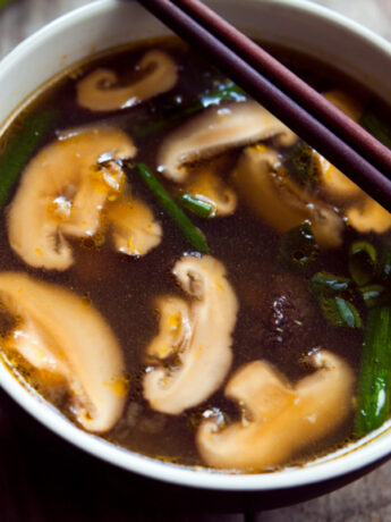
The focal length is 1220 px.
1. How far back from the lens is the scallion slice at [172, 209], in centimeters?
35.8 centimeters
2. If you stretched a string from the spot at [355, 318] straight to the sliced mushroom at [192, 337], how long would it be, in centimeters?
4.6 centimeters
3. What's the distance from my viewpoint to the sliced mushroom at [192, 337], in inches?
13.3 inches
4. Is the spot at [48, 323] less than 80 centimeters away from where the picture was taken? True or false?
True
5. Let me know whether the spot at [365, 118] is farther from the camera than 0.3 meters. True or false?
True
